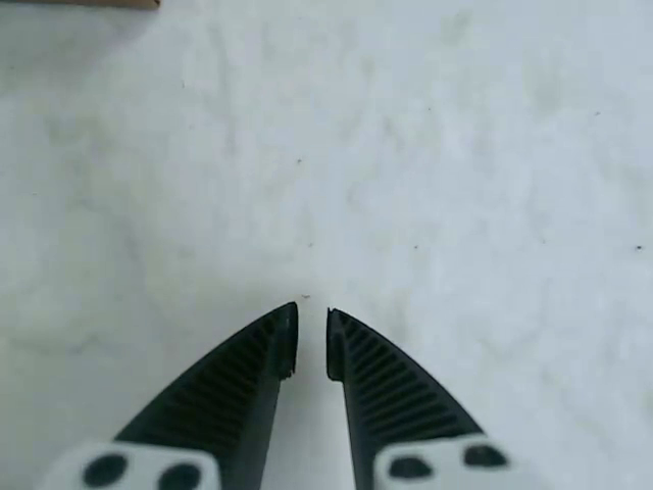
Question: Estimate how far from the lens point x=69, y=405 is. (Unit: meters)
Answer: Approx. 0.155 meters.

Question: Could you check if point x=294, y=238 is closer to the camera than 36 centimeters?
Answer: Yes.

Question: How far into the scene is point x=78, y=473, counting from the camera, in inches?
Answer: Approx. 2.7 inches.

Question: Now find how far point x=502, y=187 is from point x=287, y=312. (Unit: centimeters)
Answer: Approx. 9.2 centimeters.

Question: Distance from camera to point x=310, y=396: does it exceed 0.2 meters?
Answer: No.

